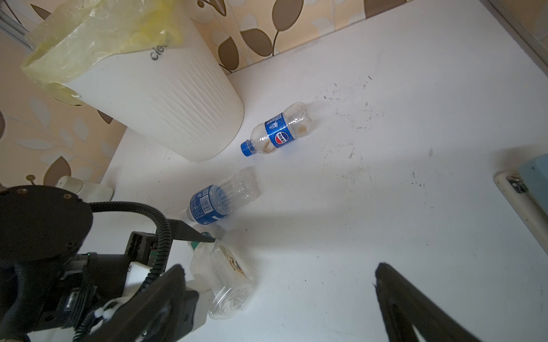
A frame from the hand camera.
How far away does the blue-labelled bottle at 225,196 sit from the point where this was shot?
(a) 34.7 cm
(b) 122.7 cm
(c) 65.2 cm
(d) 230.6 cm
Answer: (a)
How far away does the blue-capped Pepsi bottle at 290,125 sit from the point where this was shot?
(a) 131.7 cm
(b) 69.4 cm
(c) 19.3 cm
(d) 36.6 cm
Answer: (d)
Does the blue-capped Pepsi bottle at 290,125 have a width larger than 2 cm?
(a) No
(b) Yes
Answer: (b)
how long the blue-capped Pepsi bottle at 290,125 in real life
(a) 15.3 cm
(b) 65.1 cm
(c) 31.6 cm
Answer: (a)
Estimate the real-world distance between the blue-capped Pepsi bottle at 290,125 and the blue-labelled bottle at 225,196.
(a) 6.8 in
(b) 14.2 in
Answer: (a)
